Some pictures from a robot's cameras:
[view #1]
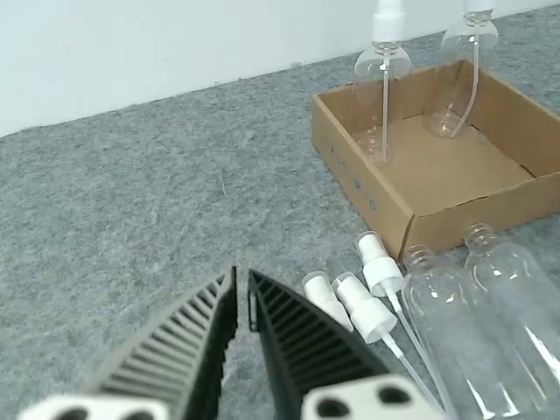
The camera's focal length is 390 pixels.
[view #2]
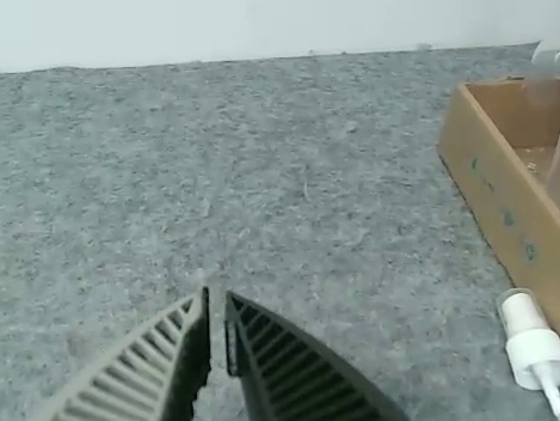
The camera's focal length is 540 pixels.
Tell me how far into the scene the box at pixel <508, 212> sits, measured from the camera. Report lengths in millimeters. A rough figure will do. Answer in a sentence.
From the lens, the box at pixel <508, 212> is about 276 mm away.
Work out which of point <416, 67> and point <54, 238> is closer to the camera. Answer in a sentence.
Weighing point <416, 67> against point <54, 238> for camera distance, the nearer is point <54, 238>.
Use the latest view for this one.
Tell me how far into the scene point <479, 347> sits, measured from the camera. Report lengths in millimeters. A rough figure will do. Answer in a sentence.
The camera sees point <479, 347> at a depth of 252 mm.
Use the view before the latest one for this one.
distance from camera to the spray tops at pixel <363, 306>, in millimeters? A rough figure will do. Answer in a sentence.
By my estimate, the spray tops at pixel <363, 306> are 258 mm from the camera.
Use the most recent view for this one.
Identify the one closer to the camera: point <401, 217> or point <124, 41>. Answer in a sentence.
In the depth comparison of point <401, 217> and point <124, 41>, the closer one is point <401, 217>.
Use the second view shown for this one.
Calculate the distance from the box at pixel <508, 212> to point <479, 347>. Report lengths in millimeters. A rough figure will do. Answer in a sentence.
From the box at pixel <508, 212> to point <479, 347> it is 71 mm.
